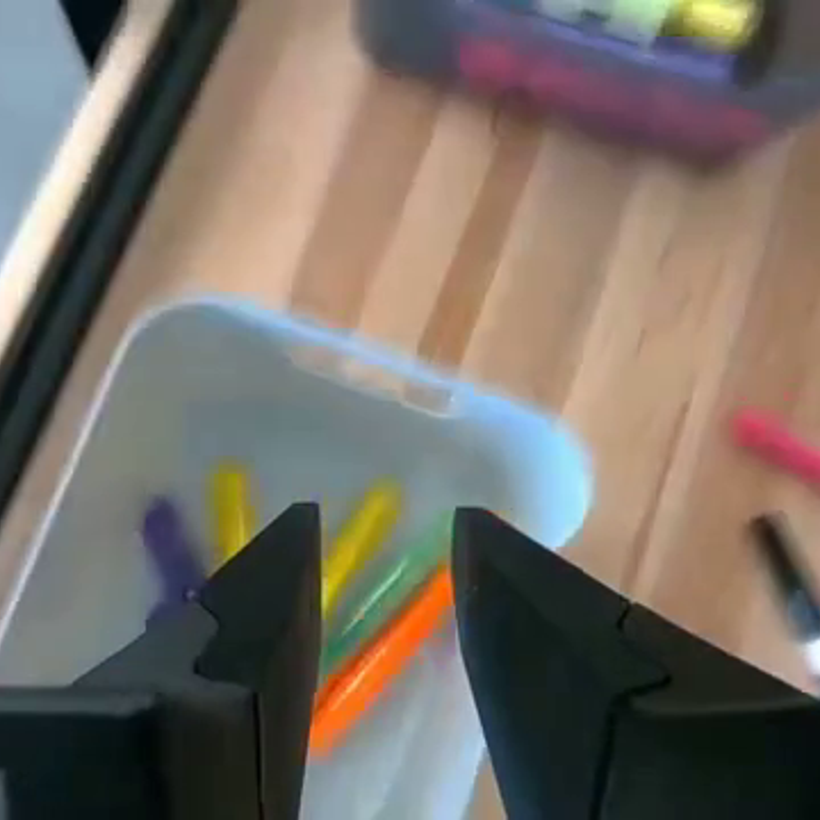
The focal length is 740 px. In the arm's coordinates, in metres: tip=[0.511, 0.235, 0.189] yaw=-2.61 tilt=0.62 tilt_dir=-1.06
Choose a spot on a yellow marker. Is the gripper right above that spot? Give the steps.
Yellow marker: at (365, 531)
Spot straight below the gripper: (357, 590)
Error right in the picture ~ 0.003 m
Error up in the picture ~ 0.020 m
Picture right, in the arm's axes = (cos(yaw), sin(yaw)) = (cos(-2.61), sin(-2.61)) = (-0.862, -0.507)
Picture up, in the arm's axes = (-sin(yaw), cos(yaw)) = (0.507, -0.862)
Move = error right * picture right + error up * picture up = 0.003 * (-0.862, -0.507) + 0.020 * (0.507, -0.862) = (0.008, -0.019) m
Goal = tip + move = (0.511, 0.235) + (0.008, -0.019) = (0.519, 0.216) m
Length of the move = sqrt(0.008**2 + (-0.019)**2) = 0.021 m
Lined up (within 0.02 m)? 0.021 >= 0.02, so no
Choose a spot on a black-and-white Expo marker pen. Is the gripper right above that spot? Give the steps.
Black-and-white Expo marker pen: at (812, 622)
Spot straight below the gripper: (357, 590)
Error right in the picture ~ 0.168 m
Error up in the picture ~ -0.013 m
Picture right, in the arm's axes = (cos(yaw), sin(yaw)) = (cos(-2.61), sin(-2.61)) = (-0.862, -0.507)
Picture up, in the arm's axes = (-sin(yaw), cos(yaw)) = (0.507, -0.862)
Move = error right * picture right + error up * picture up = 0.168 * (-0.862, -0.507) + (-0.013) * (0.507, -0.862) = (-0.151, -0.074) m
Goal = tip + move = (0.511, 0.235) + (-0.151, -0.074) = (0.360, 0.161) m
Length of the move = sqrt((-0.151)**2 + (-0.074)**2) = 0.168 m
Lined up (within 0.02 m)? 0.168 >= 0.02, so no
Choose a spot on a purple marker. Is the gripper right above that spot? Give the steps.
Purple marker: at (162, 527)
Spot straight below the gripper: (357, 590)
Error right in the picture ~ -0.068 m
Error up in the picture ~ 0.022 m
Picture right, in the arm's axes = (cos(yaw), sin(yaw)) = (cos(-2.61), sin(-2.61)) = (-0.862, -0.507)
Picture up, in the arm's axes = (-sin(yaw), cos(yaw)) = (0.507, -0.862)
Move = error right * picture right + error up * picture up = -0.068 * (-0.862, -0.507) + 0.022 * (0.507, -0.862) = (0.070, 0.016) m
Goal = tip + move = (0.511, 0.235) + (0.070, 0.016) = (0.581, 0.251) m
Length of the move = sqrt(0.070**2 + 0.016**2) = 0.072 m
Lined up (within 0.02 m)? 0.072 >= 0.02, so no
